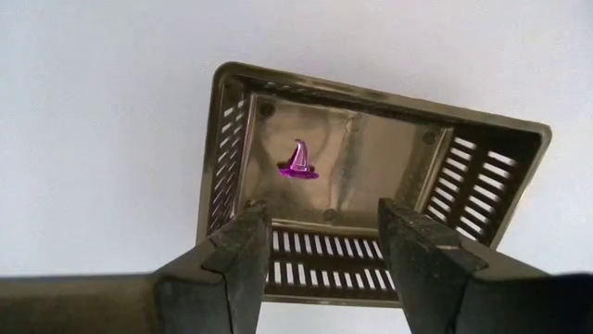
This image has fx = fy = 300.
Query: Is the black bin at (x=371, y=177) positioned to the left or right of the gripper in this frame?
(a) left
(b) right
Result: b
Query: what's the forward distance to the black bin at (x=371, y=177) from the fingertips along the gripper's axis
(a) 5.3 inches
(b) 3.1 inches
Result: b
